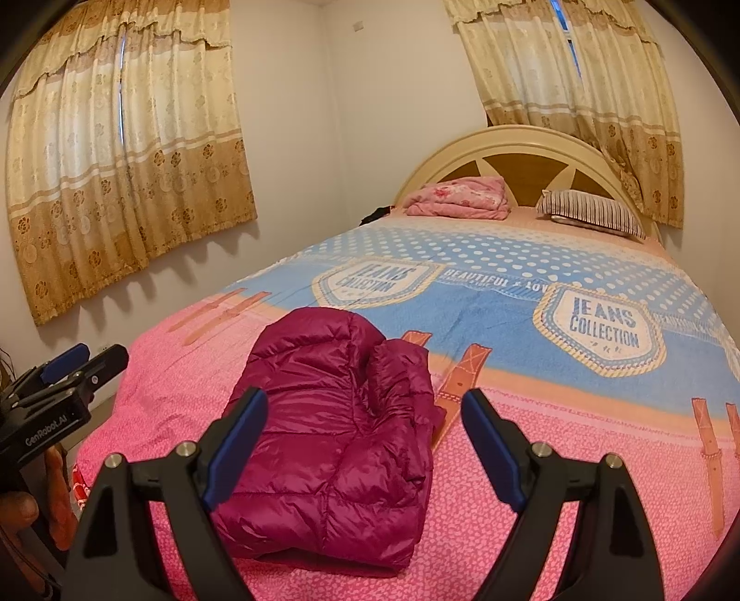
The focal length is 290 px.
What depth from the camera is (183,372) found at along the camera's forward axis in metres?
0.461

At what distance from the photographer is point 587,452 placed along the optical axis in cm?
22.4

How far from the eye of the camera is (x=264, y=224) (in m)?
1.714

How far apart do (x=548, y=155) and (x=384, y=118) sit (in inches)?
46.18

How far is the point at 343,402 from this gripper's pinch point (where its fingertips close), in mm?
155

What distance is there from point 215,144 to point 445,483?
68.66 inches

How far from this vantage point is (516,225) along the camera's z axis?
42.28 inches

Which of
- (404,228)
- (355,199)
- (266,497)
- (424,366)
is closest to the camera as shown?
(266,497)

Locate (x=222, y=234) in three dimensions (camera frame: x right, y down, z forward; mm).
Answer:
(-824, -481, 1497)

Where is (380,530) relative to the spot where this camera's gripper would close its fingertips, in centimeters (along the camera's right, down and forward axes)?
(1.2, 11.0, 2.4)

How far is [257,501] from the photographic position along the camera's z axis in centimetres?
16.4

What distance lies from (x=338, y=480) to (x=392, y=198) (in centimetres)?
209.1

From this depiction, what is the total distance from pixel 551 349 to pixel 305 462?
416 mm

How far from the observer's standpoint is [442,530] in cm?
20.3

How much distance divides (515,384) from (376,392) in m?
0.216

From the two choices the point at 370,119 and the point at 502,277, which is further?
the point at 370,119

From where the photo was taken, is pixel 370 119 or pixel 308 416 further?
pixel 370 119

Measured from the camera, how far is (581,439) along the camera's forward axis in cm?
24.3

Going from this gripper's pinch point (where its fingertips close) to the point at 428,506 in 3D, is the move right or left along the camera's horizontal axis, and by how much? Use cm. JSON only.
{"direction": "right", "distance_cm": 6.5}

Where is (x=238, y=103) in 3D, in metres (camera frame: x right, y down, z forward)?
(-0.759, -1.310, 1.269)

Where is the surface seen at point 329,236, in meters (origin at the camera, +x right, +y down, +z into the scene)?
(-0.256, -0.636, 2.199)

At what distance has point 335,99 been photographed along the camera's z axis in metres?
1.825

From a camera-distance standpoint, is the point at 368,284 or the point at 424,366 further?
the point at 368,284

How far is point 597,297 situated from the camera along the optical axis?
0.497m

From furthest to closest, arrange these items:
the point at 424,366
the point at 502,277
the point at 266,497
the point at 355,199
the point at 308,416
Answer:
the point at 355,199, the point at 502,277, the point at 424,366, the point at 308,416, the point at 266,497

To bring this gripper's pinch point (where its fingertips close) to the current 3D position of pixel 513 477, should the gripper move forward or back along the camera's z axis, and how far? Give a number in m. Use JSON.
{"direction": "back", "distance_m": 0.065}

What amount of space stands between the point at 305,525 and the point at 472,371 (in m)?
0.319
